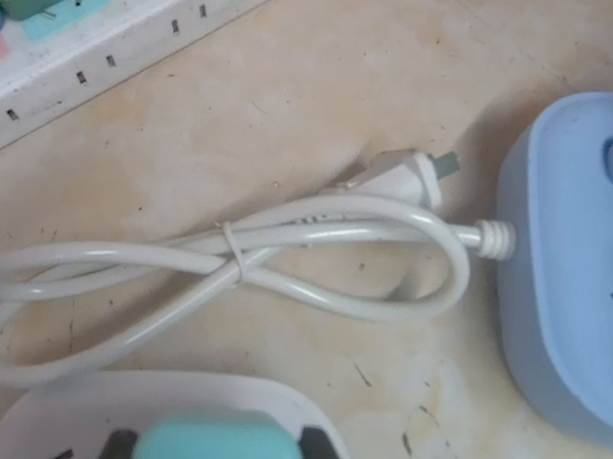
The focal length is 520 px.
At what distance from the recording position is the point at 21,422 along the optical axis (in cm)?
14.7

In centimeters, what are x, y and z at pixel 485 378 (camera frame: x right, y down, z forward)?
(5.2, 4.1, 17.9)

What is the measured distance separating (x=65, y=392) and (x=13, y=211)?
73 millimetres

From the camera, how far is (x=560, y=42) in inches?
8.86

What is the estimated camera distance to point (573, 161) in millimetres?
173

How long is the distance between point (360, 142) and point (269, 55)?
0.052 metres

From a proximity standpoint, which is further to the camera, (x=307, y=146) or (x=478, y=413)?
(x=307, y=146)

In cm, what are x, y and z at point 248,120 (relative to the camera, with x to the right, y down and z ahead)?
(-2.3, -4.1, 20.4)

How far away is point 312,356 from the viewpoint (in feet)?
0.581

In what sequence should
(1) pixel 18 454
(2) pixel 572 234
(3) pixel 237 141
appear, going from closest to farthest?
(1) pixel 18 454
(2) pixel 572 234
(3) pixel 237 141

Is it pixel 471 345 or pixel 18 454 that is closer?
pixel 18 454

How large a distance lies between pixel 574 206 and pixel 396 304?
5.7 centimetres

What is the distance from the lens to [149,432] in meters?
0.083

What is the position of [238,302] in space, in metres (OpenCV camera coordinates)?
(-0.024, 0.022, 0.180)

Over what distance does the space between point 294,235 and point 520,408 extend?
0.083 metres

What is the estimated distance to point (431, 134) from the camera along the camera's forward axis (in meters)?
0.207

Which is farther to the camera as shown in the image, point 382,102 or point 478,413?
point 382,102

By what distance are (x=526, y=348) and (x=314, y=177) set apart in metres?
0.082

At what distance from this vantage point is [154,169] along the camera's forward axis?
19.5 centimetres

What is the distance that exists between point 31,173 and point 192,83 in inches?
2.86

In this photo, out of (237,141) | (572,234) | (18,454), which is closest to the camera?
(18,454)

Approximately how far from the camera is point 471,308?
0.612ft

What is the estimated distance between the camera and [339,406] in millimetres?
173
